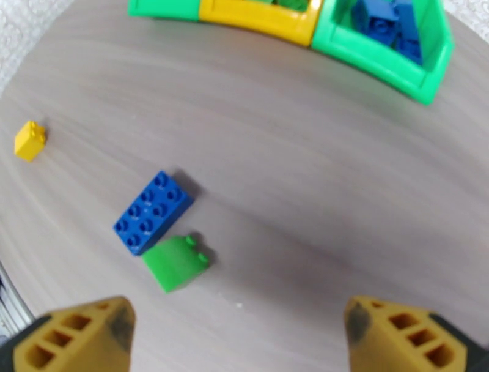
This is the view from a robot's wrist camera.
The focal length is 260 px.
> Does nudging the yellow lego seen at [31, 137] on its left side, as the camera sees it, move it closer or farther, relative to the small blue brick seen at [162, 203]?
Closer
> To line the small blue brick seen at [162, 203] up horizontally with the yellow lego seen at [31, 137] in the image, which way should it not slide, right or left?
Right
